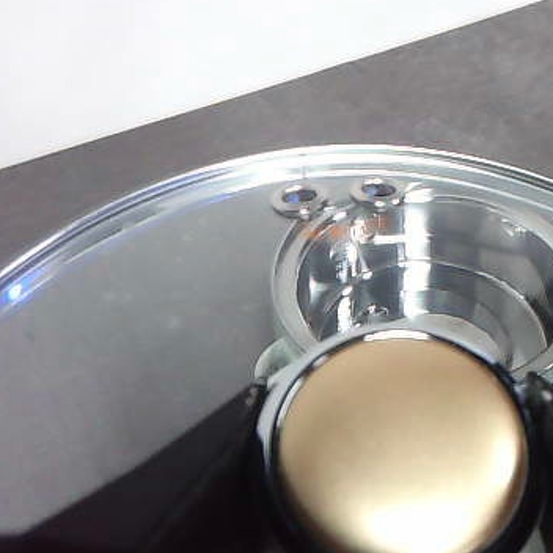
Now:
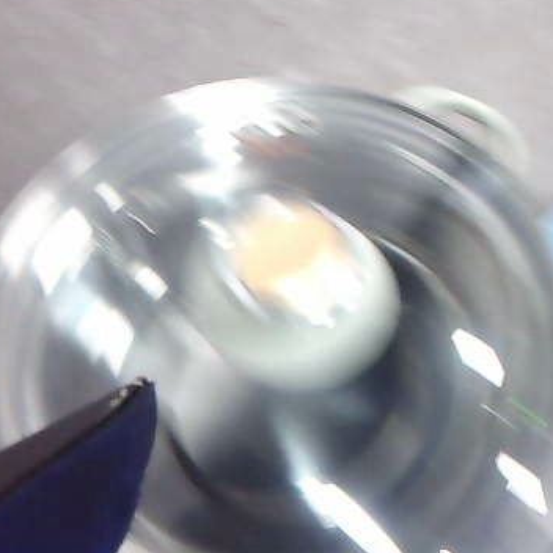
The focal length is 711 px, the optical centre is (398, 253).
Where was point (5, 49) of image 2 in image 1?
hidden
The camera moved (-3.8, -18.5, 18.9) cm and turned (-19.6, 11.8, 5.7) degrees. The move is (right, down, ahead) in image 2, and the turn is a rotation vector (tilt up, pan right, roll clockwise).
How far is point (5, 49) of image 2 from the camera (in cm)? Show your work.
In image 1: hidden, so can't triangulate
Depth by eye ~ 51.4 cm
